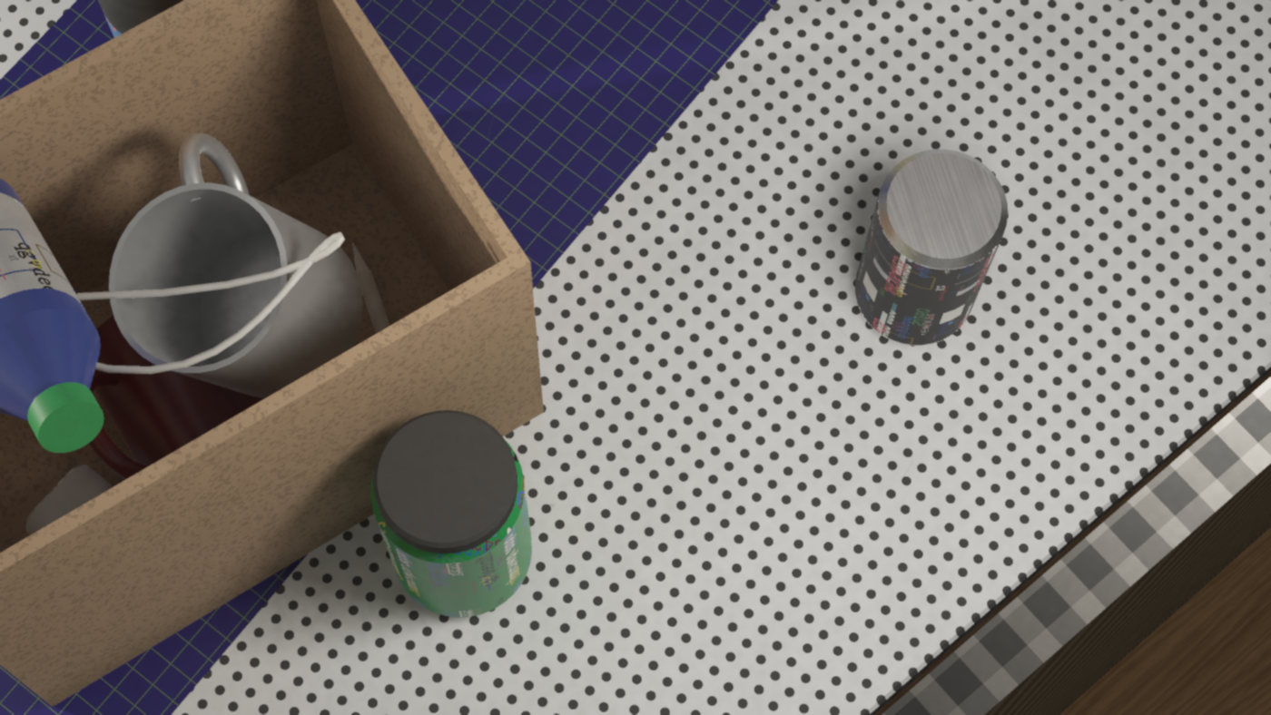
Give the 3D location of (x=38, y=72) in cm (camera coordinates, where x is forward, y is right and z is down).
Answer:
(130.2, -34.1, -16.3)

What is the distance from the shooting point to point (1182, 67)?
131.1cm

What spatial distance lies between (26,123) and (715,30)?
42.1 cm

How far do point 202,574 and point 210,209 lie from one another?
184 millimetres

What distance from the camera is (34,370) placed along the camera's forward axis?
1001mm

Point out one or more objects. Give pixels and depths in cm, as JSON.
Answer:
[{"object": "mug", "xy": [226, 249], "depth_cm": 116.1}]

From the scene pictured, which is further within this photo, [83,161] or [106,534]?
[83,161]

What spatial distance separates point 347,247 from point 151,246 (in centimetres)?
18.2

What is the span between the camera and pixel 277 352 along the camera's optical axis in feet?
3.52

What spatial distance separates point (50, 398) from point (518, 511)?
230 millimetres

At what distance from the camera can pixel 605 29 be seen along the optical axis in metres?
1.31

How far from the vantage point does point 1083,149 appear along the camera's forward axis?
1.29 meters

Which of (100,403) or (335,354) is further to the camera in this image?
(100,403)

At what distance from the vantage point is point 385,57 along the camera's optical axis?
1.06 metres

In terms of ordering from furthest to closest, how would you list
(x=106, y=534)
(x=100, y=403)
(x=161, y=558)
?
1. (x=100, y=403)
2. (x=161, y=558)
3. (x=106, y=534)

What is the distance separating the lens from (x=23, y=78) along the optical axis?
1.30 metres

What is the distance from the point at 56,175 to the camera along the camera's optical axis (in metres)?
1.13

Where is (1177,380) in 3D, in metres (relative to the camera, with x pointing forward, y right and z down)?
(1.248, 0.297, 0.013)
